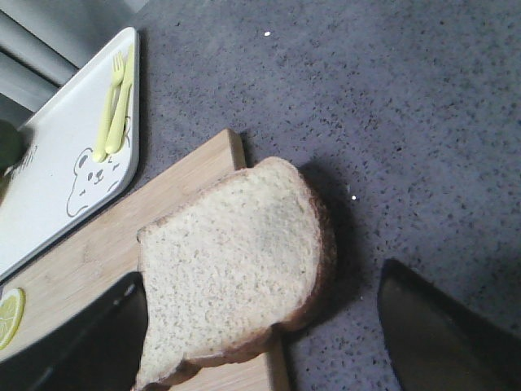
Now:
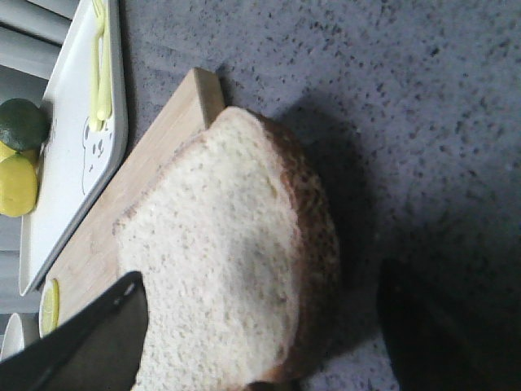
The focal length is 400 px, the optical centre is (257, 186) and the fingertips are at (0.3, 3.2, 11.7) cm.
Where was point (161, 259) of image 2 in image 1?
[194, 253]
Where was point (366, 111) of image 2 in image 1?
[355, 175]
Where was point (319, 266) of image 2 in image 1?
[328, 253]
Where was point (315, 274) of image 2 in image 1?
[326, 257]
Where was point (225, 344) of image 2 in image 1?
[254, 303]
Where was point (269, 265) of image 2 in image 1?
[295, 251]
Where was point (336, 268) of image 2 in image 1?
[335, 258]
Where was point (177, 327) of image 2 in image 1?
[207, 298]
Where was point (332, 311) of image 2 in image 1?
[332, 281]
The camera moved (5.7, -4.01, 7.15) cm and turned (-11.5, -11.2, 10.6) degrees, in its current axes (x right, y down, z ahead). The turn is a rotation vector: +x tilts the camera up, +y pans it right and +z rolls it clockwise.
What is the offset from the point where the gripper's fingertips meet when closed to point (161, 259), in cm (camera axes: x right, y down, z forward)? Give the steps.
Same point in image 1: (194, 253)
Lens distortion: small
With the camera's turn undone = (194, 253) rotated by (11.5, 11.2, -10.6) degrees = (279, 175)
Disparity in x = 279 - 161 = 118 px
Pixels from centre = 279 - 257 = 22 px
Depth = (focal length * move right - pixels from centre * move ahead) / disparity = (400 * 5.7 - 22 * 7.15) / 118 = (2280 - 157.3) / 118 = 2122.7 / 118 = 18.0 cm
Right of the camera = (x - centre x) * depth / focal length = (161 - 257) * 18.0 / 400 = -4.3 cm
Down from the camera = (y - centre y) * depth / focal length = (259 - 186) * 18.0 / 400 = 3.3 cm
From the fingertips = (right, down, depth) - fingertips = (-4.3, 3.3, 18.0) - (0.3, 3.2, 11.7) = (-4.6, 0.1, 6.3) cm
Between the fingers? no
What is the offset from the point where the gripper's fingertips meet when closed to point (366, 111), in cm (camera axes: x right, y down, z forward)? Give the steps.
Same point in image 1: (355, 175)
Lens distortion: small
With the camera's turn undone = (355, 175) rotated by (11.5, 11.2, -10.6) degrees = (436, 62)
Disparity in x = 436 - 366 = 70 px
Pixels from centre = 436 - 257 = 179 px
Depth = (focal length * move right - pixels from centre * move ahead) / disparity = (400 * 5.7 - 179 * 7.15) / 70 = (2280 - 1279.85) / 70 = 1000.15 / 70 = 14.3 cm
Right of the camera = (x - centre x) * depth / focal length = (366 - 257) * 14.3 / 400 = 3.9 cm
Down from the camera = (y - centre y) * depth / focal length = (111 - 186) * 14.3 / 400 = -2.7 cm
From the fingertips = (right, down, depth) - fingertips = (3.9, -2.7, 14.3) - (0.3, 3.2, 11.7) = (3.6, -5.9, 2.6) cm
Between the fingers? no
